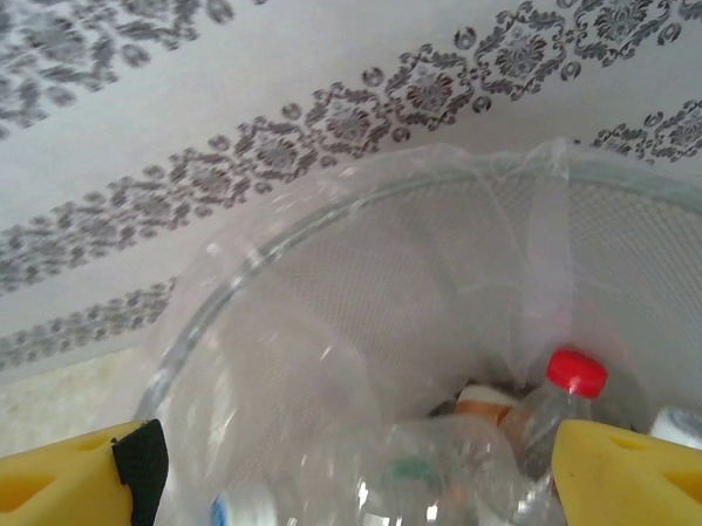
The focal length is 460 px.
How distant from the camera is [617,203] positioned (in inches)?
6.18

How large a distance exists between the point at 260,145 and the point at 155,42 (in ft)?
0.313

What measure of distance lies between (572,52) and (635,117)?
9.5cm

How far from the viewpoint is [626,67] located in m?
0.305

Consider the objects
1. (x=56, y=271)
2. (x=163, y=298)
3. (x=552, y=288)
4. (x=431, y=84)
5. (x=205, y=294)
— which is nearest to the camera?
(x=205, y=294)

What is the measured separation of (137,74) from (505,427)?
330mm

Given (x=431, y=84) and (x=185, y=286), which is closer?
(x=185, y=286)

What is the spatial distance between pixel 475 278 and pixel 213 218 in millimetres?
250

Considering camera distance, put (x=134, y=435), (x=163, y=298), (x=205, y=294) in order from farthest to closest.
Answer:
(x=163, y=298), (x=205, y=294), (x=134, y=435)

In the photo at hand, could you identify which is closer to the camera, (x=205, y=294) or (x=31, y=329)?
(x=205, y=294)

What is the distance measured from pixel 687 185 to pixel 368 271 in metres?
0.128

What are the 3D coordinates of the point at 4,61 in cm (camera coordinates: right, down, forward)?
(-19.8, -11.5, 26.4)

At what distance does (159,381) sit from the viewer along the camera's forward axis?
7.26 inches

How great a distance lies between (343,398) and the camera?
25.6 cm

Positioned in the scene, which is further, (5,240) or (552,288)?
(5,240)

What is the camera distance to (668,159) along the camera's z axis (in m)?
0.389

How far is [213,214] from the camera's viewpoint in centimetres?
39.6

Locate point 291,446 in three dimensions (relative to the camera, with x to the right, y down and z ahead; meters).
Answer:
(-0.030, 0.093, 0.230)

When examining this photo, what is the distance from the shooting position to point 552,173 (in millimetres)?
162

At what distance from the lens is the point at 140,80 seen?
0.923ft

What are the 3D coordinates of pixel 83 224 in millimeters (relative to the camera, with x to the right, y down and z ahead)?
(-227, -33, 391)

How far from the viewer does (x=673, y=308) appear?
176mm

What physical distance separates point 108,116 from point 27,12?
0.228 feet
